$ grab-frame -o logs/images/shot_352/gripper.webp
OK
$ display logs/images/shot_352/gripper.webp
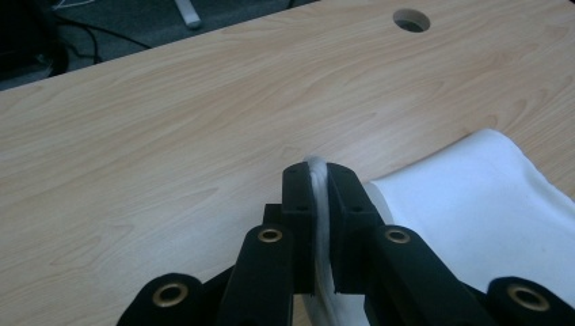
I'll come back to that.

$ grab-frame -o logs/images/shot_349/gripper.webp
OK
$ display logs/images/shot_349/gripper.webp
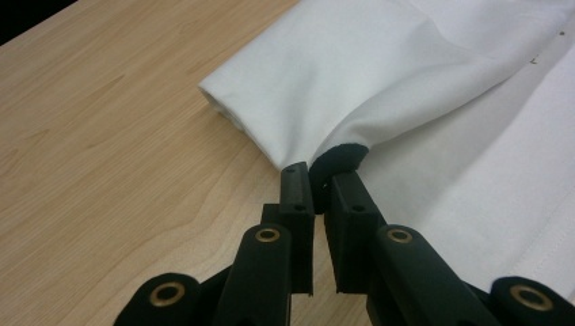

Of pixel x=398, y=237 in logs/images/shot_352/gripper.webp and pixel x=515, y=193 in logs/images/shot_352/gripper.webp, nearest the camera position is pixel x=398, y=237 in logs/images/shot_352/gripper.webp.
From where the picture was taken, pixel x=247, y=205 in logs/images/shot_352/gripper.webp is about 25.0 cm away.
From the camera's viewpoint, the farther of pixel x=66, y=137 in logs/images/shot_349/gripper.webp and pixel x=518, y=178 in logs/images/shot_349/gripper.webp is pixel x=66, y=137 in logs/images/shot_349/gripper.webp.
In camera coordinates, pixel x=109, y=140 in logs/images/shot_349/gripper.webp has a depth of 21.1 cm.
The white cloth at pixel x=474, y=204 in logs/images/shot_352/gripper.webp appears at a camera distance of 23.8 cm.
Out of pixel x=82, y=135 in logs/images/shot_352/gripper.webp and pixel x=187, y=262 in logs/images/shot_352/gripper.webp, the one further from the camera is pixel x=82, y=135 in logs/images/shot_352/gripper.webp.
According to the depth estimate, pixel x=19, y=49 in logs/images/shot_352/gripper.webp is 116.1 cm from the camera.
